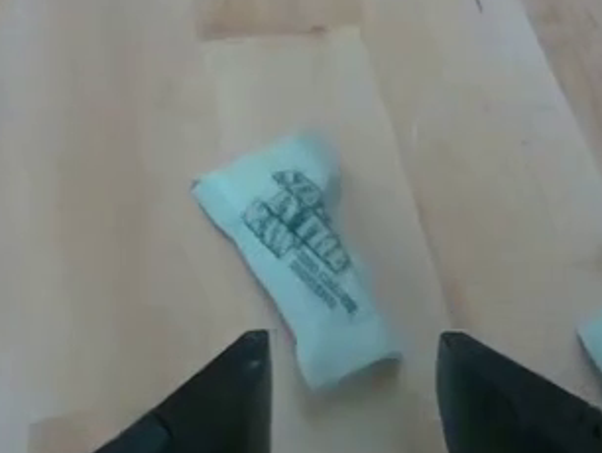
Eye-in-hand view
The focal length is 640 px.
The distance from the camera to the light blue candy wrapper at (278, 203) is 138mm.
